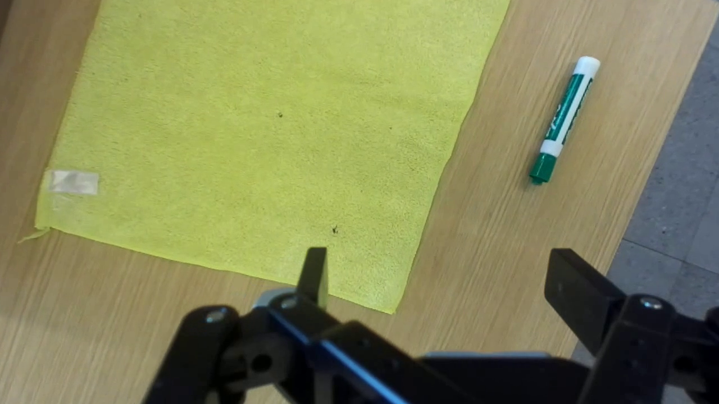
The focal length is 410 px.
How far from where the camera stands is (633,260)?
125.5 cm

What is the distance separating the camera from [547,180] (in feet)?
1.22

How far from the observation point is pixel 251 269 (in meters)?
0.36

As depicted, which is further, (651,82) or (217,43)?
(651,82)

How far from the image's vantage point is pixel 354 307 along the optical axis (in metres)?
0.38

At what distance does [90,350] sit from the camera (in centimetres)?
35.5

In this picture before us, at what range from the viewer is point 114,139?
339 mm

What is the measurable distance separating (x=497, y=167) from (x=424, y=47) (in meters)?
0.12

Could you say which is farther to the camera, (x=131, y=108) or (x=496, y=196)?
(x=496, y=196)

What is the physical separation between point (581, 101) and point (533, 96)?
0.04m

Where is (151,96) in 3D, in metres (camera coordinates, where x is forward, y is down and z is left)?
(0.338, -0.089, 0.172)

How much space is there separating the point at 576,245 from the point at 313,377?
0.36m

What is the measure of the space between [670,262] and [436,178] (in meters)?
1.28

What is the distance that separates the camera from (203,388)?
8.4cm

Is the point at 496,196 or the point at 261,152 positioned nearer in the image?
the point at 261,152

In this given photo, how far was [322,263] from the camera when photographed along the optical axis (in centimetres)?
13.7

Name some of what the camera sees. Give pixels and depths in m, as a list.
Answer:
- green-and-white marker (564,120): 0.367 m
- worktop (494,253): 0.384 m
- yellow towel (253,129): 0.350 m

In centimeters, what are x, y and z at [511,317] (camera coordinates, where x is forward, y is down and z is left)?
(39.2, 10.8, -14.2)
